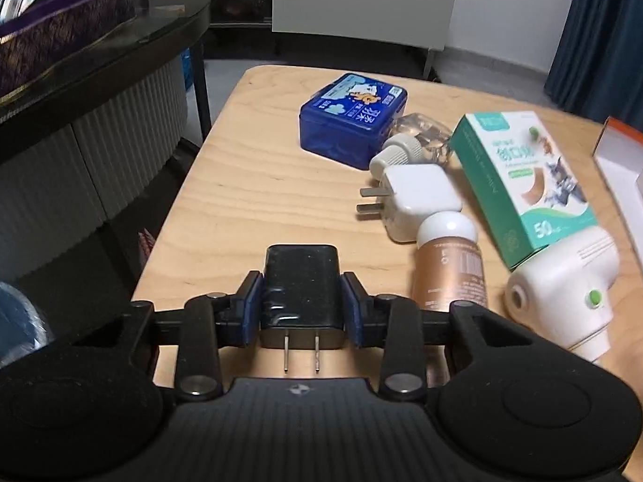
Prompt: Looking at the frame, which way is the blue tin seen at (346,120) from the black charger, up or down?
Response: up

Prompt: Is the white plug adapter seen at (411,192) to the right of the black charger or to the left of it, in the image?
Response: right

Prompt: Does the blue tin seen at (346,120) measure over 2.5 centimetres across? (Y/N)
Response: Y

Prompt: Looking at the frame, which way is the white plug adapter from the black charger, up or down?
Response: up

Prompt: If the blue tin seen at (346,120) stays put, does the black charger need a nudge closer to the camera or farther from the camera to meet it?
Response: farther

